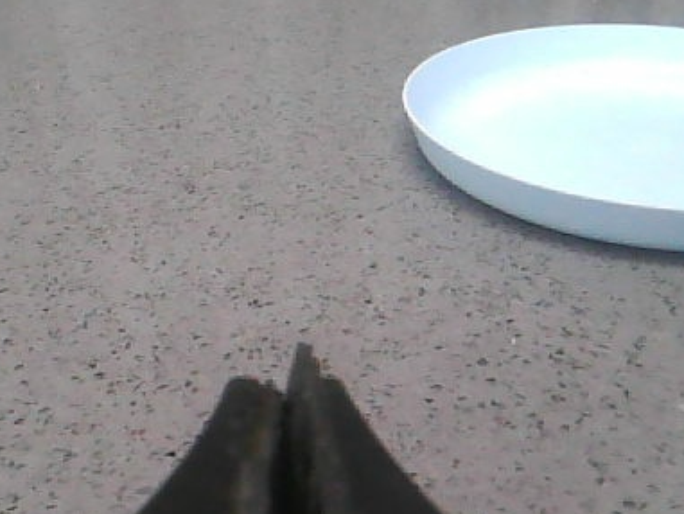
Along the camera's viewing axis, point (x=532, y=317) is 24.9 centimetres out.
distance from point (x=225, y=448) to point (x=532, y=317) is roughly 16.6 centimetres
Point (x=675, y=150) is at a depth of 34.8 centimetres.
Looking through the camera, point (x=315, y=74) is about 43.0 centimetres away.
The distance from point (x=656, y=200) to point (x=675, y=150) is 4.7 centimetres.
